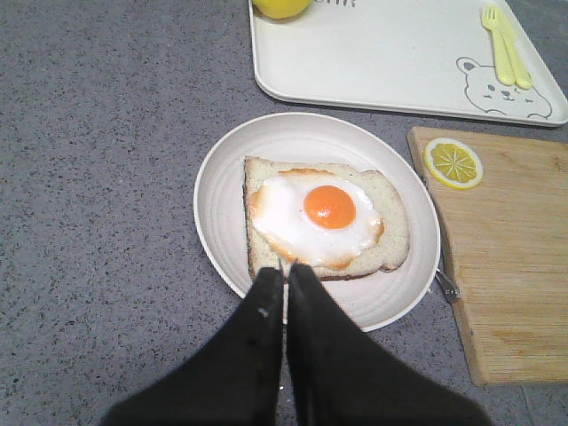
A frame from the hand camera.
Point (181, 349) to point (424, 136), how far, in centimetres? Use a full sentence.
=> The straight-line distance between point (181, 349) and point (424, 136) is 30.0 centimetres.
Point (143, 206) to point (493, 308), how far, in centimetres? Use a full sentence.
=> The straight-line distance between point (143, 206) and point (493, 308) is 28.4 centimetres.
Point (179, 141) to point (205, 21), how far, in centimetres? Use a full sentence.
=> The straight-line distance between point (179, 141) and point (205, 21) is 17.2 centimetres.
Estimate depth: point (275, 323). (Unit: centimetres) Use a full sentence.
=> The distance from the camera to point (275, 323) is 9.3 centimetres.
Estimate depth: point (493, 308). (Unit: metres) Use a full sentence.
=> Relative to the camera, point (493, 308) sits at a depth of 0.343 metres.
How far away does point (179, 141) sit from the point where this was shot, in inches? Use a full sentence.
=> From the lens, point (179, 141) is about 15.0 inches away.
